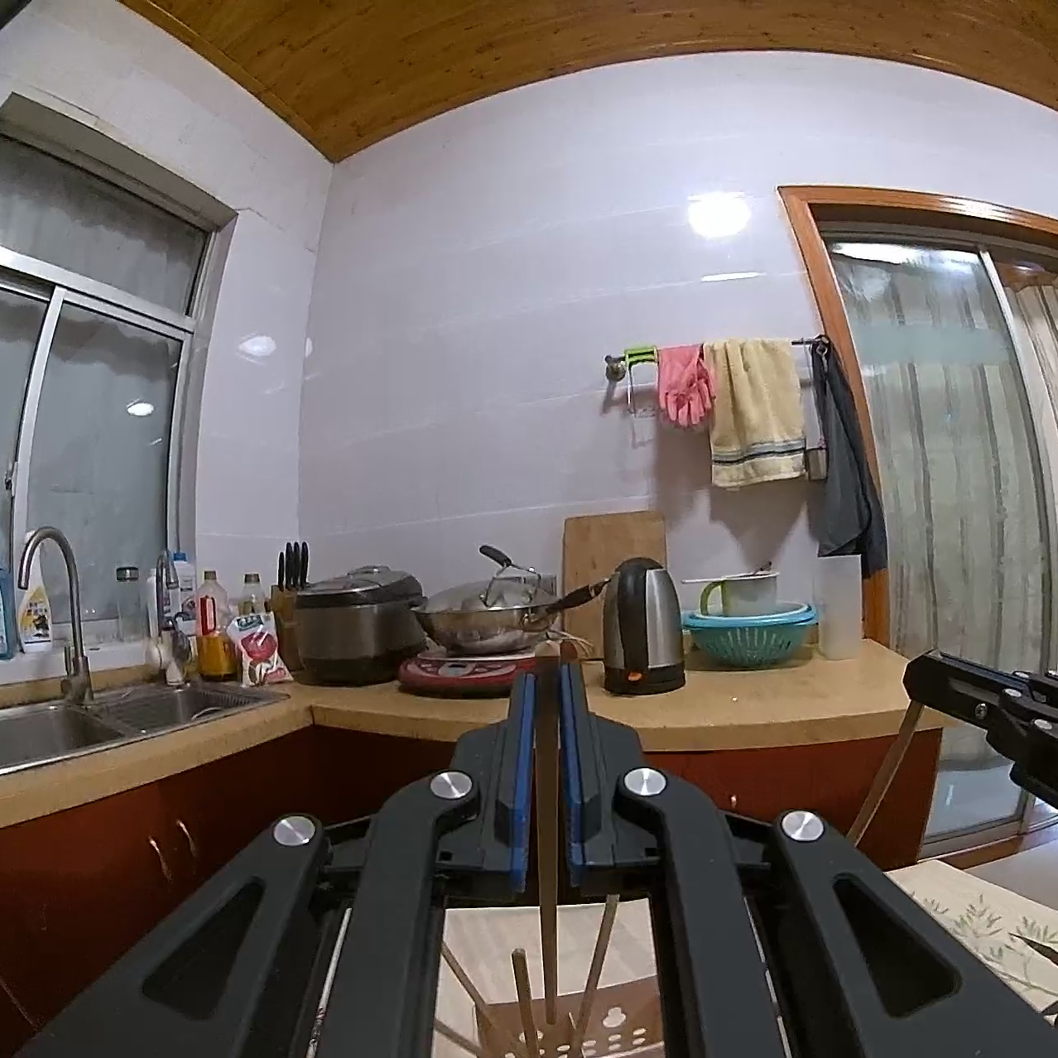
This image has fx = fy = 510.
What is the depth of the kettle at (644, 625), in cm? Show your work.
Physical span ≈ 14.3 cm
Opposite edges: (602, 627), (682, 625)
Span in the image = √((682 − 602)² + (627 − 625)²) = 80 px
Distance = focal length × physical span / span in the image = 510 × 14.3 / 80 = 91.2 cm
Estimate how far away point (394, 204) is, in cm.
153.5
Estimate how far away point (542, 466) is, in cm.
133.8
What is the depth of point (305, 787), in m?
0.834
